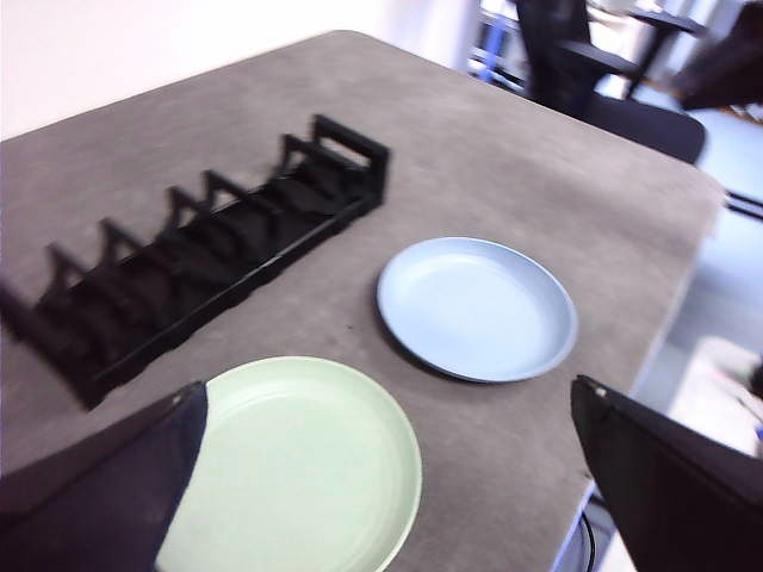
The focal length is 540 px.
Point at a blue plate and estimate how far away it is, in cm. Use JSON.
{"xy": [467, 303], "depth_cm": 57.7}
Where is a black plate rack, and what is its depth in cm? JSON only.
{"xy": [104, 321], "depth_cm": 47.6}
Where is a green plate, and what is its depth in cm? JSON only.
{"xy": [305, 479], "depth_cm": 41.5}
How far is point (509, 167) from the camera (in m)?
0.791
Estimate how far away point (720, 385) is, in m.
0.538
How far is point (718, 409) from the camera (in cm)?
51.6
